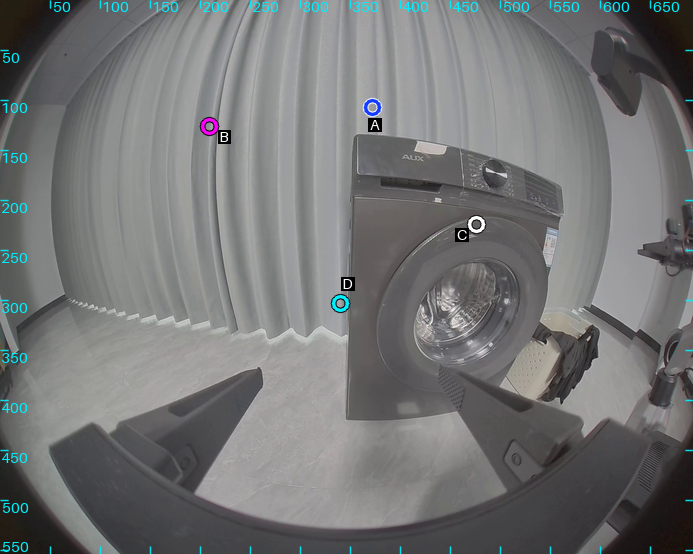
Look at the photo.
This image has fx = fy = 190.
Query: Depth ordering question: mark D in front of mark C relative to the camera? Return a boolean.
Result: false
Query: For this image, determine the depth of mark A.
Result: 0.674 m
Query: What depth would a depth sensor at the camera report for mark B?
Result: 0.625 m
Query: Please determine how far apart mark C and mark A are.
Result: 0.773 m
